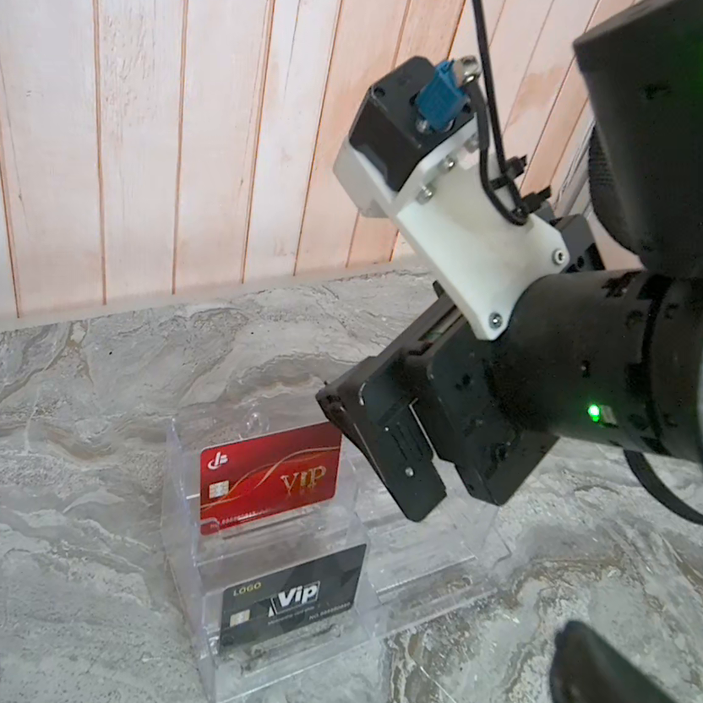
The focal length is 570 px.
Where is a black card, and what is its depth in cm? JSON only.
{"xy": [304, 593], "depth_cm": 31.0}
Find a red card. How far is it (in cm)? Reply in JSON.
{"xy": [270, 473], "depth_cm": 31.0}
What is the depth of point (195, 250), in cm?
55.4
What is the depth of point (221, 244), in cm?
56.4
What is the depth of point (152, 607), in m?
0.323
